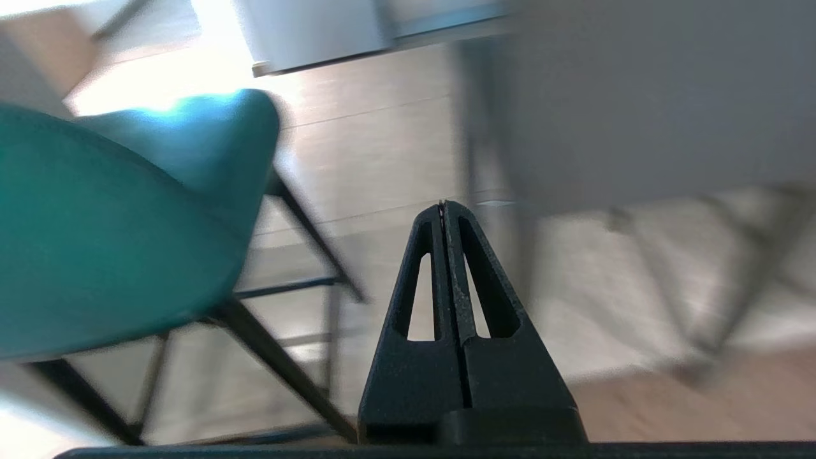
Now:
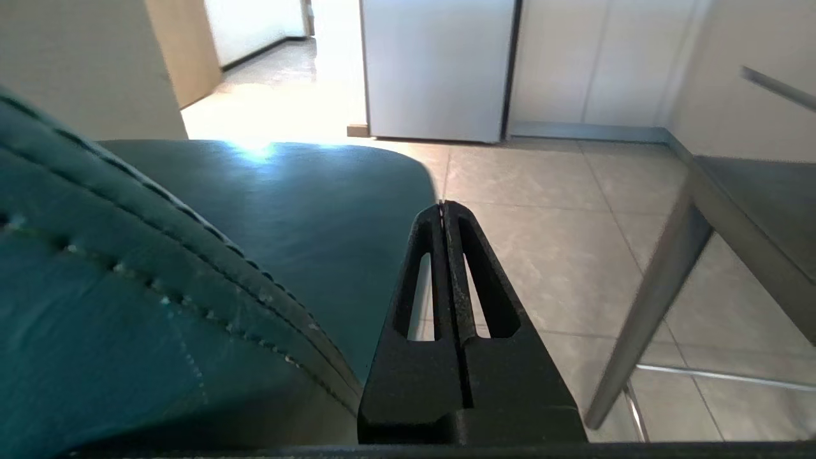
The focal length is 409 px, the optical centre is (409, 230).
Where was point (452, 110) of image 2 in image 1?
[333, 27]
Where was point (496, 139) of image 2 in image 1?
[381, 45]
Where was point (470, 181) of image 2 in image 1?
[363, 92]
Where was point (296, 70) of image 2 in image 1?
[176, 20]
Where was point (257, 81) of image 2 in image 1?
[140, 42]
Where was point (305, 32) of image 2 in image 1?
out of view
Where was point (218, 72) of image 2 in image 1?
[91, 45]
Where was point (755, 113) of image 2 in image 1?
out of view
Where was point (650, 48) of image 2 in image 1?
out of view
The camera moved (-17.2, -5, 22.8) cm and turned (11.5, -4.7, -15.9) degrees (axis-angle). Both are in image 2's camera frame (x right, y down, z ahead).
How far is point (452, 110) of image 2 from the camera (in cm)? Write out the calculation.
In image 1: (333, 27)
Lens distortion: small
With the camera's turn undone = (333, 27) rotated by (-11.5, 4.7, 15.9) degrees = (414, 114)
Parallax in x = 414 - 452 = -38 px
Pixels from centre = 414 - 409 = 5 px
Depth = (focal length × move right - pixels from centre × move ahead) / parallax = (409 × (-17.2) - 5 × 22.8) / (-38) = (-7034.8 - 114) / (-38) = -7148.8 / (-38) = 188.1 cm
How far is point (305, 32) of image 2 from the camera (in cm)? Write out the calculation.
In image 1: out of view, so can't triangulate
Depth ≈ 394.5 cm
